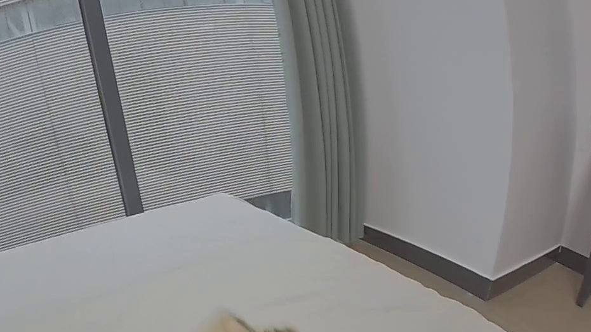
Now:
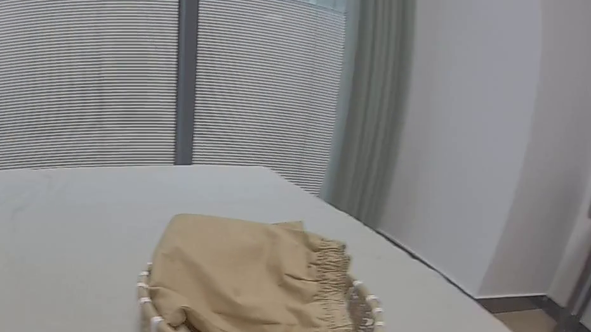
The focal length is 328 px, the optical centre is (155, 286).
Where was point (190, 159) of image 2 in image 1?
[141, 203]
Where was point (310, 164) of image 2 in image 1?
[277, 169]
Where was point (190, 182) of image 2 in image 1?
[133, 239]
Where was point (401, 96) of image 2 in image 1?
[355, 73]
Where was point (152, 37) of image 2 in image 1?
[67, 81]
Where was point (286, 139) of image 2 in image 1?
[241, 153]
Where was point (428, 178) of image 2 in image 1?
[408, 156]
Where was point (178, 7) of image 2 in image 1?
[87, 41]
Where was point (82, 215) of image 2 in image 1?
out of view
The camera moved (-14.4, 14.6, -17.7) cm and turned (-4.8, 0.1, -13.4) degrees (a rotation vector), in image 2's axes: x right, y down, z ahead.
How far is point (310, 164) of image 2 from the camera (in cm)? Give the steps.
In image 1: (277, 169)
Lens distortion: too large to triangulate
Estimated depth ≈ 163.5 cm
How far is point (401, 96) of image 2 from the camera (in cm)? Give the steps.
In image 1: (355, 73)
Lens distortion: too large to triangulate
Estimated depth ≈ 130.6 cm
